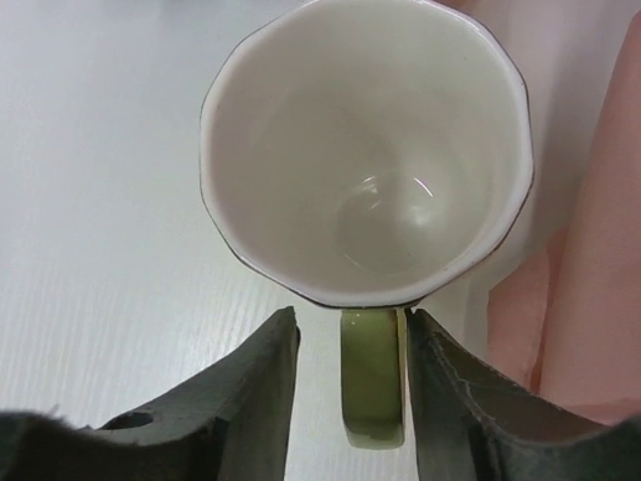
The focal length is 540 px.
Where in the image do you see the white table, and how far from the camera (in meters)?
(19, 208), 0.278 meters

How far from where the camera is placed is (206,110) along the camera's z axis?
0.14 meters

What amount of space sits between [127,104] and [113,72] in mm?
20

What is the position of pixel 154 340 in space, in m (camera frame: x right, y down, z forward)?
(-0.077, 0.047, 0.253)

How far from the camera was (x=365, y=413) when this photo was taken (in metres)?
0.13

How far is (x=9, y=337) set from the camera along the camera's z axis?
267 millimetres

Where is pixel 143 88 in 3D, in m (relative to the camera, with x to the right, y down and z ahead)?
(-0.088, -0.076, 0.277)

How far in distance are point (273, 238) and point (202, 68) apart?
15.8cm

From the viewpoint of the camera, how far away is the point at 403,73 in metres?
0.16

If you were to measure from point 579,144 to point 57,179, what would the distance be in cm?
25.0

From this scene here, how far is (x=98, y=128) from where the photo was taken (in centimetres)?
27.8

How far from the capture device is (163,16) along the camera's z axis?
0.926 feet

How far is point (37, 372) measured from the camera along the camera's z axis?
261mm

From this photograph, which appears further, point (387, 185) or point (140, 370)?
point (140, 370)

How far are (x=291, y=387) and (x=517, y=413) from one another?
0.07 m

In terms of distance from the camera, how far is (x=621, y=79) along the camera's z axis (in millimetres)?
163

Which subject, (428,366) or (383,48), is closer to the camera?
(428,366)

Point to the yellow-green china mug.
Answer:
(366,146)

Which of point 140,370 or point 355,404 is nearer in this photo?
point 355,404
